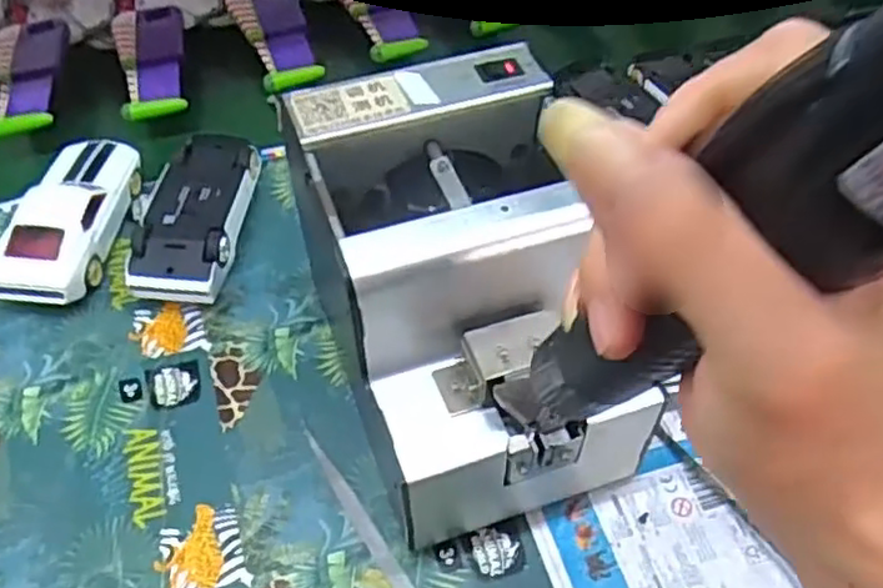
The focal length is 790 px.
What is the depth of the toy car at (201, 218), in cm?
48.8
